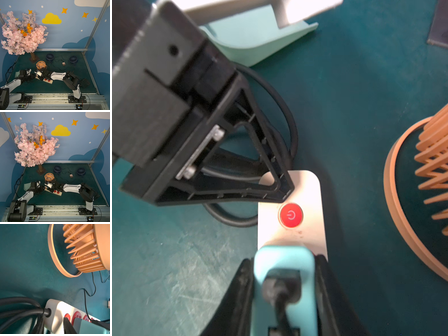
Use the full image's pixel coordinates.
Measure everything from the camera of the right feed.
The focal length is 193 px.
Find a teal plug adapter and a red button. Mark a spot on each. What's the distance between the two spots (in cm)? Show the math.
Teal plug adapter: pixel (283, 254), depth ≈ 8.3 cm
Red button: pixel (290, 214), depth ≈ 13.7 cm
Difference across the image ≈ 0.8 cm
Depth difference = 13.7 − 8.3 = 5.4 cm
Distance = √(difference across the image² + depth difference²) = √(0.8² + 5.4²) = 5.5 cm
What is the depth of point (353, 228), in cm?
16.0
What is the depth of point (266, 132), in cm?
10.9
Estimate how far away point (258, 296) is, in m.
0.079
